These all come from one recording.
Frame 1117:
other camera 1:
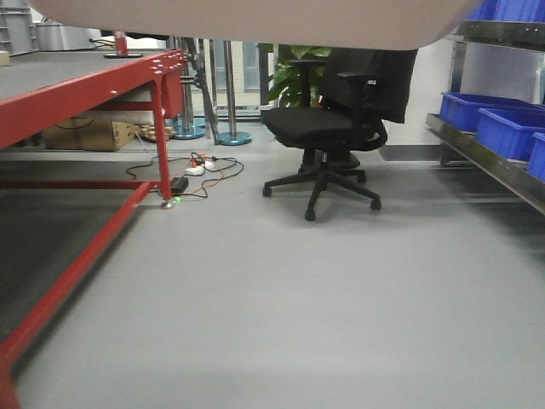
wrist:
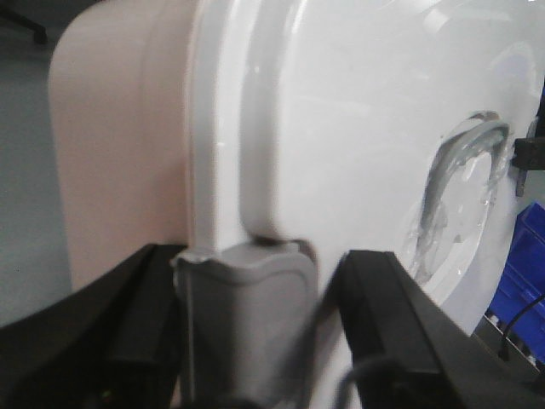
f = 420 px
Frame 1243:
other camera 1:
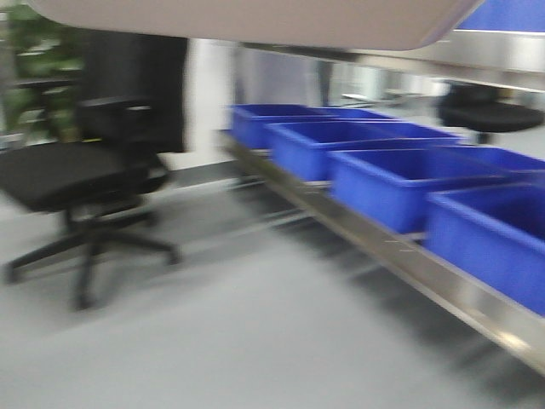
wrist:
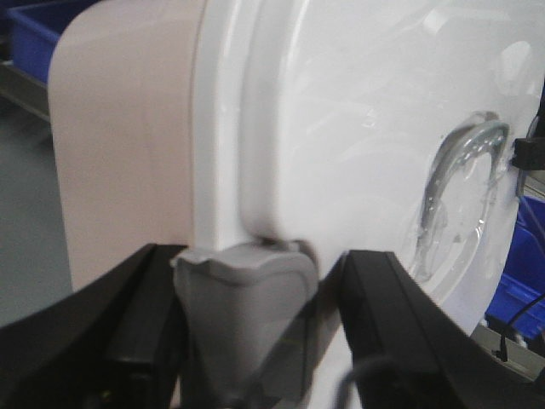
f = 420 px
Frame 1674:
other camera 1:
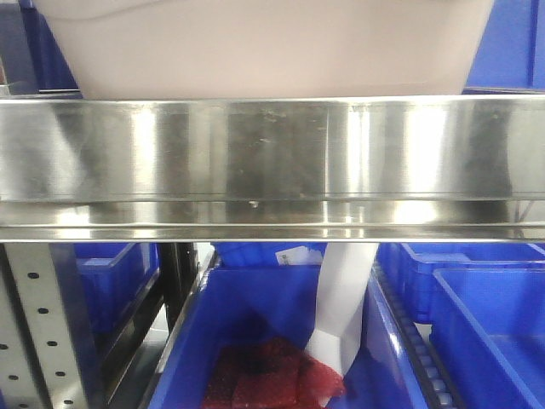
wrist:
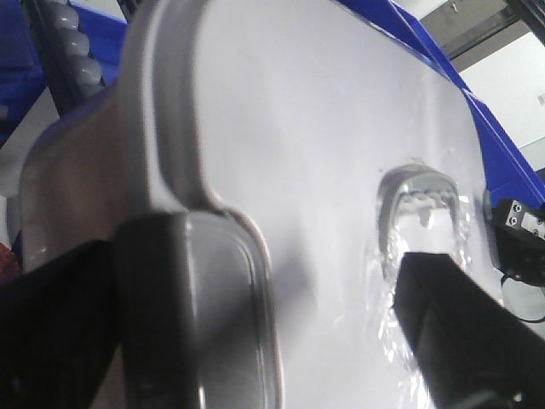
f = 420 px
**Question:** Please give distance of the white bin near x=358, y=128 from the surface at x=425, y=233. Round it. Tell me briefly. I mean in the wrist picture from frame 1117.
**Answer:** My estimate is 9 centimeters.

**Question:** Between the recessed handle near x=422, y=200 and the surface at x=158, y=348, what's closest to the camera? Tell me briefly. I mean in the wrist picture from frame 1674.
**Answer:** The surface at x=158, y=348 is closest.

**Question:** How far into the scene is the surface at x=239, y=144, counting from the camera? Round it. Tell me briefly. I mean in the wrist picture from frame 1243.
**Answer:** I'd estimate 9 centimeters.

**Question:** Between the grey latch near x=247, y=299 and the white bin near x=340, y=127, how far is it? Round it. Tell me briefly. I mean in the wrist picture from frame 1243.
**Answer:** About 5 centimeters.

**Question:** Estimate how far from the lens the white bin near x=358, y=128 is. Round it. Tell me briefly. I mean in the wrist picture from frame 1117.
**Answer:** Looks like 11 centimeters.

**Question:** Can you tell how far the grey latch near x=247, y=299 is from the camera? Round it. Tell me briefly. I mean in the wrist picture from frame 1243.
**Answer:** The camera is 9 centimeters from the grey latch near x=247, y=299.

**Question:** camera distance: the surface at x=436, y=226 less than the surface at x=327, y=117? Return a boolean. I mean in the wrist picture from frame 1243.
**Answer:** False

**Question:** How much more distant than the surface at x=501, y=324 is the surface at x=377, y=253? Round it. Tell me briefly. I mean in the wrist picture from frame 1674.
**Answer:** 8 centimeters, approximately.

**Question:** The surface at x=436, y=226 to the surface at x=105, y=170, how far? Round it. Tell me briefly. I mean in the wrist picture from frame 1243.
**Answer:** I get 13 centimeters.

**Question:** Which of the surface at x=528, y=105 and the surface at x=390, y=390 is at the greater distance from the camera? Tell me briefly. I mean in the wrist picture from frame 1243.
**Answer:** That would be the surface at x=528, y=105.

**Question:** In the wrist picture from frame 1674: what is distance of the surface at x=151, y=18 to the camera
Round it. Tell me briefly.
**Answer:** The depth is 9 centimeters.

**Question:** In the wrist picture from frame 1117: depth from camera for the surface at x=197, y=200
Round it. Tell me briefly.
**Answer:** The camera is 9 centimeters from the surface at x=197, y=200.

